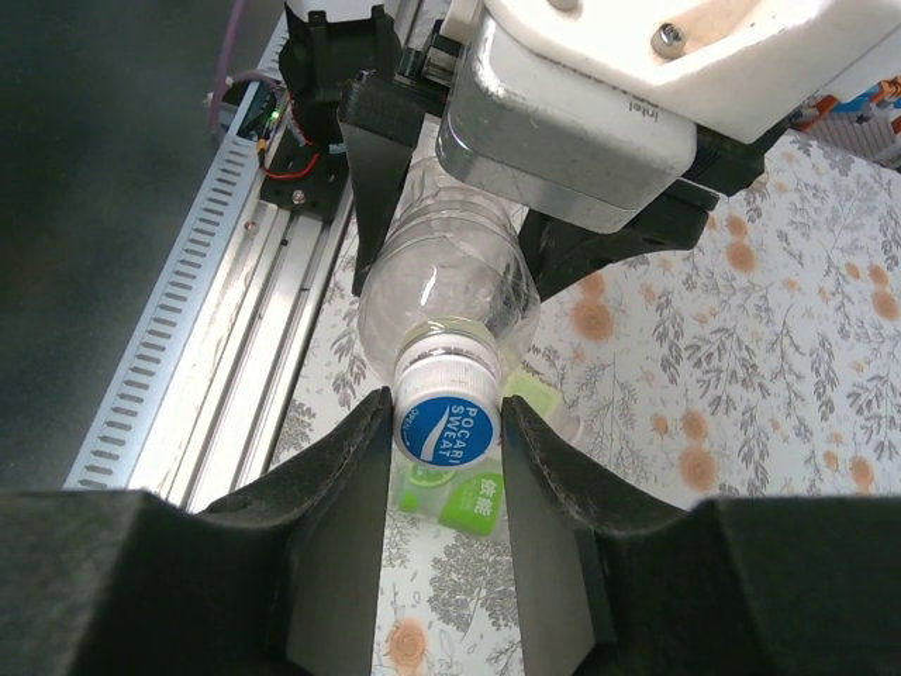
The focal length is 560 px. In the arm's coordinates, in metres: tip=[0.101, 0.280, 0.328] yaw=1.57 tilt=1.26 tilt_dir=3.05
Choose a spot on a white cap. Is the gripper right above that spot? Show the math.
White cap: at (445, 373)
Spot straight below the gripper: (446, 406)
Error right in the picture ~ -0.002 m
Error up in the picture ~ 0.007 m
Picture right, in the arm's axes = (cos(yaw), sin(yaw)) = (cos(1.57), sin(1.57)) = (0.001, 1.000)
Picture up, in the arm's axes = (-sin(yaw), cos(yaw)) = (-1.000, 0.001)
Move = error right * picture right + error up * picture up = -0.002 * (0.001, 1.000) + 0.007 * (-1.000, 0.001) = (-0.007, -0.002) m
Goal = tip + move = (0.101, 0.280) + (-0.007, -0.002) = (0.094, 0.278) m
Distance to move = sqrt((-0.007)**2 + (-0.002)**2) = 0.007 m
Lined up (within 0.02 m)? 0.007 < 0.02, so yes
